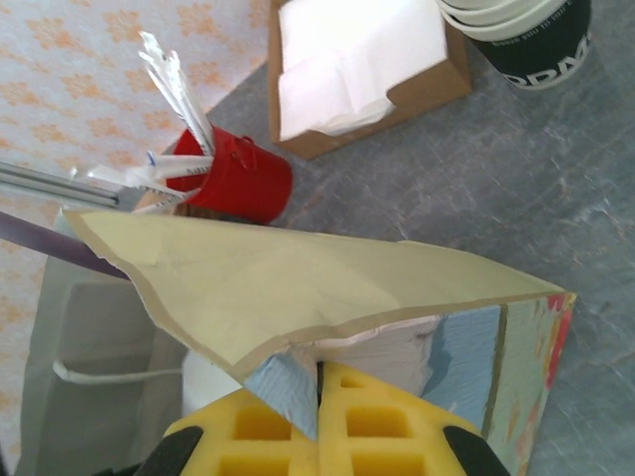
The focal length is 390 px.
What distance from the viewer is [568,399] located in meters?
0.265

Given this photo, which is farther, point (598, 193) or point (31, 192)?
point (31, 192)

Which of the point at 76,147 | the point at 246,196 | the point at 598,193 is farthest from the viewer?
the point at 76,147

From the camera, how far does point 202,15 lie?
51.7 centimetres

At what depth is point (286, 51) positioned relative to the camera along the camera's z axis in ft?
1.554

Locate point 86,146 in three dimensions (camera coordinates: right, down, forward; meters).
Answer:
(-0.429, -0.171, 0.721)

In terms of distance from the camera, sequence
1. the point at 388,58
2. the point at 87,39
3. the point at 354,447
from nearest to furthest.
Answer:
the point at 354,447, the point at 388,58, the point at 87,39

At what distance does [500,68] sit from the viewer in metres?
0.293

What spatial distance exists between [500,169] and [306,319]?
0.290 meters

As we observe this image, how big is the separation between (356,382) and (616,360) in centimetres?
26.0

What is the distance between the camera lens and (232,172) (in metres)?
0.415

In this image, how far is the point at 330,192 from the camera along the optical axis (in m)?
0.441

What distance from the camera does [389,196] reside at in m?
0.389

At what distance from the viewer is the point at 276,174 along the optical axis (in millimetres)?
463

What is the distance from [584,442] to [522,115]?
246 mm

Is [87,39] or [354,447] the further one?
[87,39]

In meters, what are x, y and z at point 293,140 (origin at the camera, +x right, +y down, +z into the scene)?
(-0.026, -0.106, 0.423)

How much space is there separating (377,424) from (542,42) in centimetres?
27.6

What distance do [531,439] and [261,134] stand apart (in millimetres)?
459

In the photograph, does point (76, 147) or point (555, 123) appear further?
point (76, 147)

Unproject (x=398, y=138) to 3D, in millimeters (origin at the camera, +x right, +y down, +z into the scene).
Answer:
(83, -101, 394)

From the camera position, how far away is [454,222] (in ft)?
1.118

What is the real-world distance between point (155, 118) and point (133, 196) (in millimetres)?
188
